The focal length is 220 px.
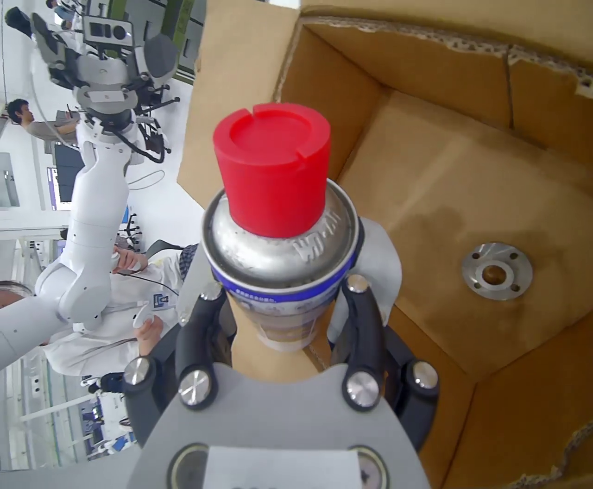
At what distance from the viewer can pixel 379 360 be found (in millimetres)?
67

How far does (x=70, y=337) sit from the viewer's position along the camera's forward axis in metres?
0.730

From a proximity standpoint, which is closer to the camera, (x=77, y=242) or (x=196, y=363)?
(x=196, y=363)

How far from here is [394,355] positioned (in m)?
0.077

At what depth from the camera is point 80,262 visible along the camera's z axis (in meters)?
0.413

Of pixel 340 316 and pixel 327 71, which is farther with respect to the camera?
pixel 327 71

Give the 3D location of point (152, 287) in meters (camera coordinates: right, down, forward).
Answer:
(-0.553, 0.197, 0.897)

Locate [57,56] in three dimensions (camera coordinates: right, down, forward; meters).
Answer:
(-0.254, -0.203, 0.213)

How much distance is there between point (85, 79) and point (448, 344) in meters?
0.534

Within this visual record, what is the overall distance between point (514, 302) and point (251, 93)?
324 millimetres

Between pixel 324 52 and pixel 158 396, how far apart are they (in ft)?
0.846

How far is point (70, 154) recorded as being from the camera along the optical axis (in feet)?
13.154

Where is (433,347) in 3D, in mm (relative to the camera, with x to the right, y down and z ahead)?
(169, 126, 246)

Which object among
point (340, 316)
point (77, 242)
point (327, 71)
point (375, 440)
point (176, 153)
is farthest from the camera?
point (176, 153)

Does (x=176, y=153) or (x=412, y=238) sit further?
(x=176, y=153)

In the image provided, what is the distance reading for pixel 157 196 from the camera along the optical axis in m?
2.821

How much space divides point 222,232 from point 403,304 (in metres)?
0.277

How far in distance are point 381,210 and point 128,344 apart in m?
1.047

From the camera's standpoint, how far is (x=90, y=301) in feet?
1.469

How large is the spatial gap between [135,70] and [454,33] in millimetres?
343

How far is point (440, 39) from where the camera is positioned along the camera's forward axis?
98 mm

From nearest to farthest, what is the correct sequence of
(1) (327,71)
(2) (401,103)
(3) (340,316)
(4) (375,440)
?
(4) (375,440) < (3) (340,316) < (1) (327,71) < (2) (401,103)

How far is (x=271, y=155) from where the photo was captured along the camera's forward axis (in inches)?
2.42
